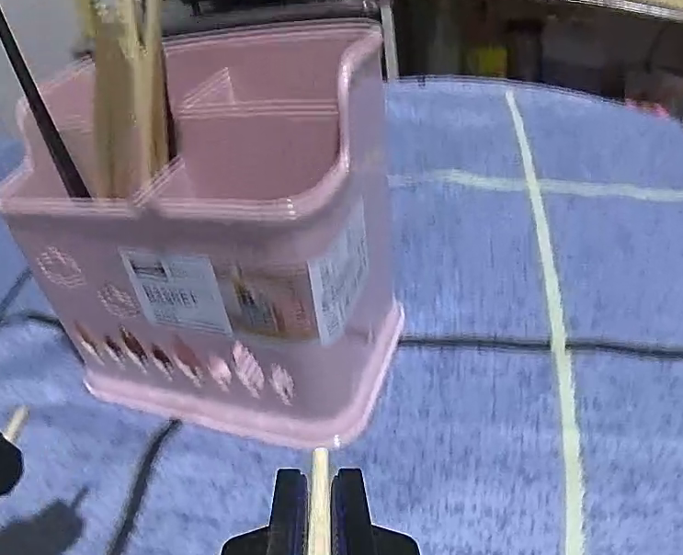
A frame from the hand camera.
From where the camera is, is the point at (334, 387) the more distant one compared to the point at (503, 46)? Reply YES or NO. NO
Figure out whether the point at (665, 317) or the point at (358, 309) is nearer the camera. the point at (358, 309)
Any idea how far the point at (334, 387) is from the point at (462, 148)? around 26.0 cm
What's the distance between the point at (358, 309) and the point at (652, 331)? around 15.1 cm
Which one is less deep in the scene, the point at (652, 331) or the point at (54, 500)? the point at (54, 500)
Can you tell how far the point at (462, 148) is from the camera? around 41.0 cm
